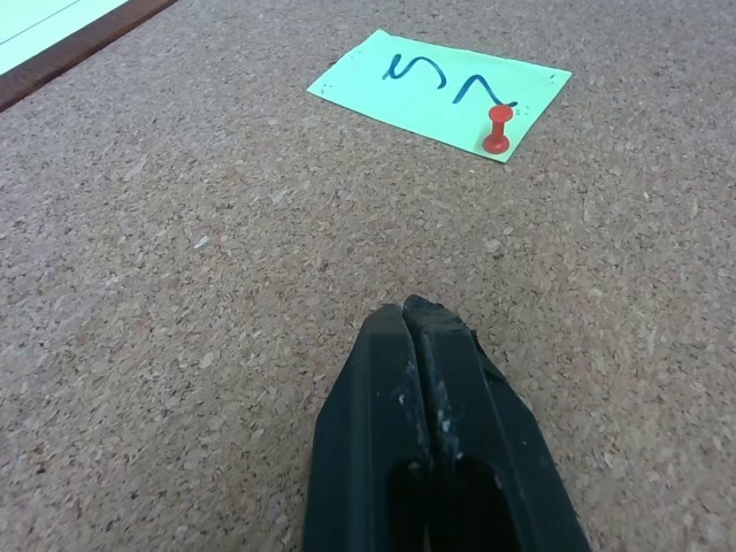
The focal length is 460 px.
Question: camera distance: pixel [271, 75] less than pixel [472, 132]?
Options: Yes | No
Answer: No

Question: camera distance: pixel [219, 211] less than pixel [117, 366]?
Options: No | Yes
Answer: No

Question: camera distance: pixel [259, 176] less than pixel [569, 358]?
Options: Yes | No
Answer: No

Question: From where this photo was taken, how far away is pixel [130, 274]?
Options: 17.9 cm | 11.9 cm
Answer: 11.9 cm

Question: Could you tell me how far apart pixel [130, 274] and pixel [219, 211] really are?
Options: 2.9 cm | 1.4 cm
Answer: 2.9 cm

